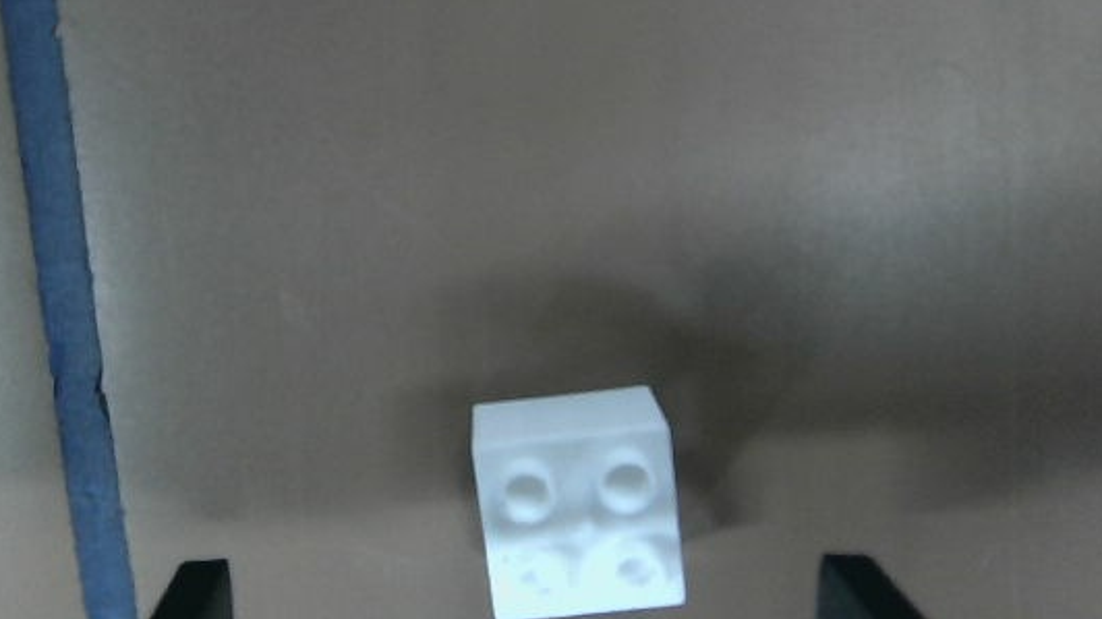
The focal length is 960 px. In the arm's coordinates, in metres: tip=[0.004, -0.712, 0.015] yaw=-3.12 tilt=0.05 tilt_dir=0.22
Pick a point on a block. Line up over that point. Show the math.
Block: pixel (576, 470)
Where the gripper would land: (529, 571)
Error right in the picture ≈ 0.007 m
Error up in the picture ≈ 0.018 m
Picture right, in the arm's axes = (cos(yaw), sin(yaw)) = (cos(-3.12), sin(-3.12)) = (-1.000, -0.022)
Picture up, in the arm's axes = (-sin(yaw), cos(yaw)) = (0.022, -1.000)
Move = error right × picture right + error up × picture up = 0.007 × (-1.000, -0.022) + 0.018 × (0.022, -1.000) = (-0.007, -0.018) m
Goal = tip + move = (0.004, -0.712) + (-0.007, -0.018) = (-0.003, -0.730) m
Length of the move = √((-0.007)² + (-0.018)²) = 0.019 m
Lined up to begin with (within 0.02 m)? 0.019 < 0.02, so yes
